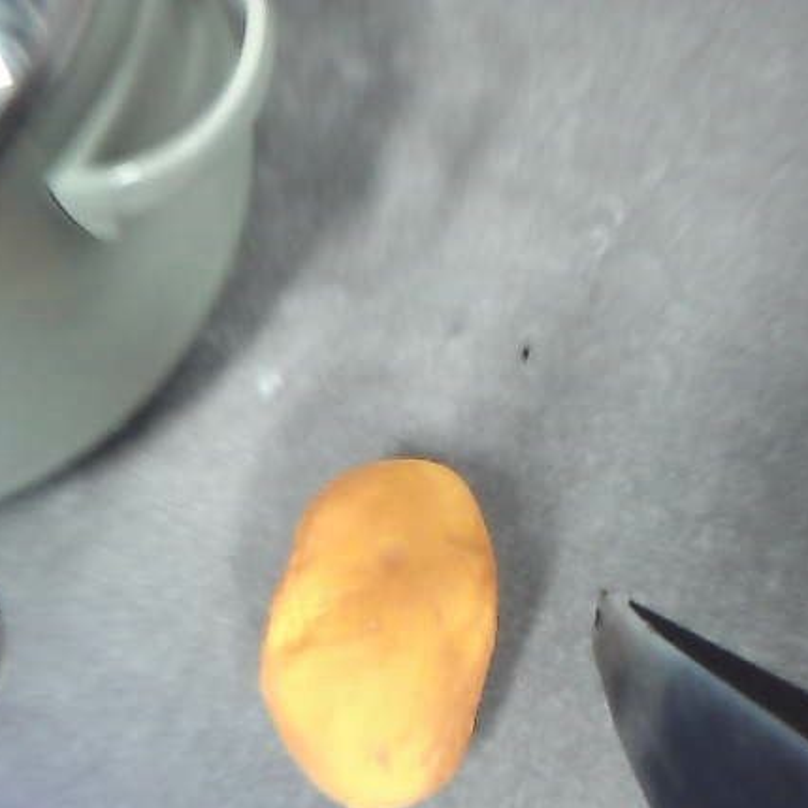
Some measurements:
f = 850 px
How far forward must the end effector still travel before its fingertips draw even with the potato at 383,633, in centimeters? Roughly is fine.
about 6 cm
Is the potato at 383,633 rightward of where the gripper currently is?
yes
